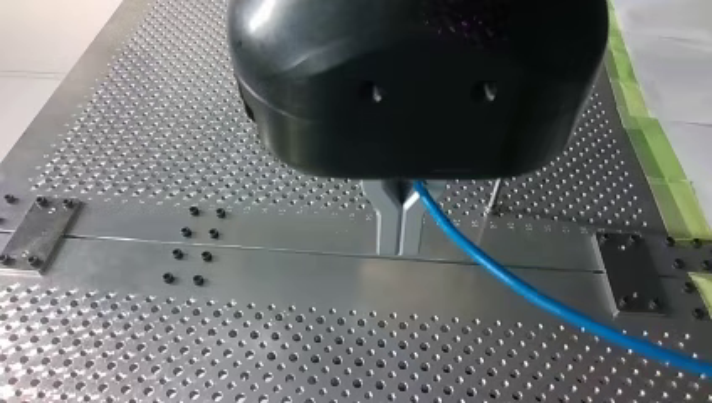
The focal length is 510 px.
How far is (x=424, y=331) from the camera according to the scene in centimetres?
48.6

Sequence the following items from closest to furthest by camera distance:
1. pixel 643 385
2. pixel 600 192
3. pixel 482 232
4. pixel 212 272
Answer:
1. pixel 643 385
2. pixel 212 272
3. pixel 482 232
4. pixel 600 192

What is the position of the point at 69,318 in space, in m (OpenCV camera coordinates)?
(-0.279, 0.096, 0.489)

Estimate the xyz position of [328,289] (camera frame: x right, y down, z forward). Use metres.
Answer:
(-0.034, 0.073, 0.514)

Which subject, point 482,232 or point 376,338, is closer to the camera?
point 376,338

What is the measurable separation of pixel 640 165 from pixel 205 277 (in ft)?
1.761

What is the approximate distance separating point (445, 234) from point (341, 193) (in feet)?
0.429

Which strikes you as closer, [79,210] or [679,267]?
[679,267]

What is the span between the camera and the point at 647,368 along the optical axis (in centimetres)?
46.7

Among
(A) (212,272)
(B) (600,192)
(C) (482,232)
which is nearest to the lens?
(A) (212,272)

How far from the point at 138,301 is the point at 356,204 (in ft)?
0.823

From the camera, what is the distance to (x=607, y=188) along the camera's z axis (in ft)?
2.014

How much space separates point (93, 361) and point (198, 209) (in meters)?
0.192

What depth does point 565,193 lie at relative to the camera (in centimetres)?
60.7

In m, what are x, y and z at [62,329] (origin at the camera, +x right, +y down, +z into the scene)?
(-0.280, 0.106, 0.480)

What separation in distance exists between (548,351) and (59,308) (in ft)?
1.534

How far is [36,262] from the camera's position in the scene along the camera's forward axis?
1.715 ft

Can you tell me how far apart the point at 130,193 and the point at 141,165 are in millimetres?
48

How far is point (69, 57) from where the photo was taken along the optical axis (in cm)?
87.3

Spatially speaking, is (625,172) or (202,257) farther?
(625,172)

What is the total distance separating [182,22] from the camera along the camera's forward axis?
0.838 meters

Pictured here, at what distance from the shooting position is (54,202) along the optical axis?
57.7 centimetres

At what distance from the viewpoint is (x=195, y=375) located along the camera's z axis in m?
0.454
